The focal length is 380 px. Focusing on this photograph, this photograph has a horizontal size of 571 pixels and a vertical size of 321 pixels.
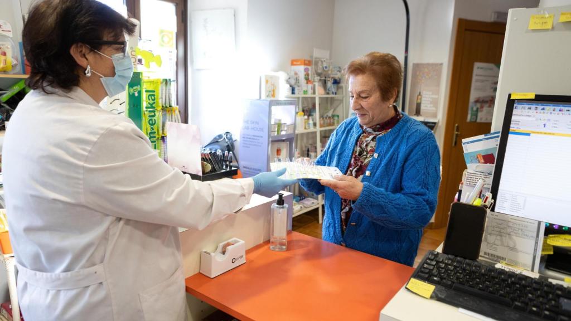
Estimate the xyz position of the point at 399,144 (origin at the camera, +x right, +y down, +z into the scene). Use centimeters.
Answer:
(44, -6, 146)

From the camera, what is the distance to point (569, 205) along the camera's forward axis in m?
1.03

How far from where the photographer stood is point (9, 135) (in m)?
0.93

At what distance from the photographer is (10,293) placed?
1.46 m

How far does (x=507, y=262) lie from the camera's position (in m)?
1.08

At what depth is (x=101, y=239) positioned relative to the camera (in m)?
0.90

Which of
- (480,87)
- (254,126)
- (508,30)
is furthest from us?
(480,87)

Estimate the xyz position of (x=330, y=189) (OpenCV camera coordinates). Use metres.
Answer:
(0.19, 0.12, 1.64)

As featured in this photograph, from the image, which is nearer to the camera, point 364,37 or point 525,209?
point 525,209

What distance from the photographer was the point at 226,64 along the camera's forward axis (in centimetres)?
347

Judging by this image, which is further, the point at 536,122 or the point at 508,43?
the point at 508,43

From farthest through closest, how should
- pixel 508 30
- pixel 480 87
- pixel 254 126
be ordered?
pixel 480 87 > pixel 254 126 > pixel 508 30

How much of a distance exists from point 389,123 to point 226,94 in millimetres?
2262

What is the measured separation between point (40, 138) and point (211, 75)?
2.83m

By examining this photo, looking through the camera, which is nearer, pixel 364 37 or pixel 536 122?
pixel 536 122

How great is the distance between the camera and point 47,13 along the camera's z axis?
2.86ft

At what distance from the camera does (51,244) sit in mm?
896

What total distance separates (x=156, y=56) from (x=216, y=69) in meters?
1.09

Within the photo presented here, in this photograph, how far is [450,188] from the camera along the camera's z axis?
411 cm

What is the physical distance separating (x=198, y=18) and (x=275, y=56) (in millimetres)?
802

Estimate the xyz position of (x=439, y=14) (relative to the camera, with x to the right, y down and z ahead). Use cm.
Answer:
(152, -145, 374)

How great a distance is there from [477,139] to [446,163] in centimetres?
290

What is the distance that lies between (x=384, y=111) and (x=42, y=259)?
1.25m
